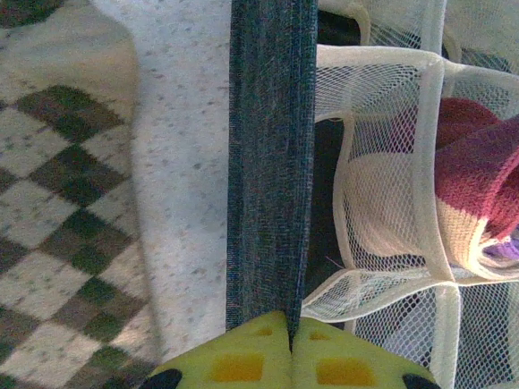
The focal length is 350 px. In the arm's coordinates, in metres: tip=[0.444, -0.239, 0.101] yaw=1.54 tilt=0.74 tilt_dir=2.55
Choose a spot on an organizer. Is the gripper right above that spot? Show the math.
Organizer: at (273, 154)
Where the gripper would land: (235, 307)
Offset right in the picture ≈ -0.004 m
Offset up in the picture ≈ 0.051 m
Picture right, in the arm's axes = (cos(yaw), sin(yaw)) = (cos(1.54), sin(1.54)) = (0.031, 1.000)
Picture up, in the arm's axes = (-sin(yaw), cos(yaw)) = (-1.000, 0.031)
Move = offset right × picture right + offset up × picture up = -0.004 × (0.031, 1.000) + 0.051 × (-1.000, 0.031) = (-0.051, -0.002) m
Target = tip + move = (0.444, -0.239) + (-0.051, -0.002) = (0.393, -0.241) m
Length of the move = √((-0.051)² + (-0.002)²) = 0.051 m
Lined up (within 0.02 m)? 0.051 ≥ 0.02, so no
